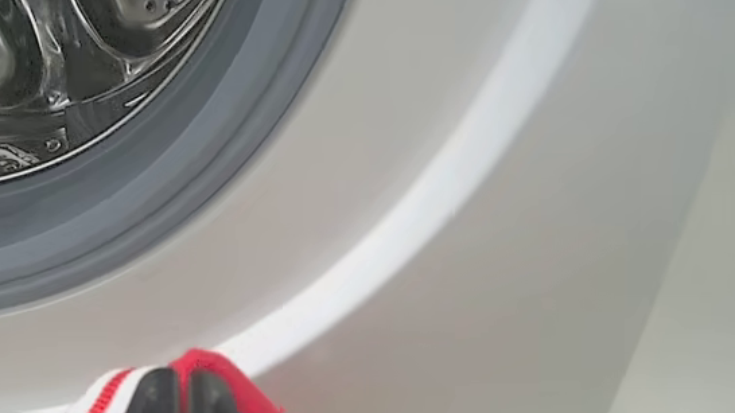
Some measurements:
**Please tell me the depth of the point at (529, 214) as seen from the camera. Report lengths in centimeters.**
Roughly 27.6cm from the viewpoint.

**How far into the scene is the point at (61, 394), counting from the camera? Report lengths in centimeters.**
Looks like 26.1cm.

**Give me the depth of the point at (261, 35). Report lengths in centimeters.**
I'd say 21.5cm.

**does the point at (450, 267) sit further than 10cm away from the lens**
yes

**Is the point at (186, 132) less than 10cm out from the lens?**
no

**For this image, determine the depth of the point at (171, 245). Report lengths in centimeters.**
It's roughly 24.6cm from the lens.

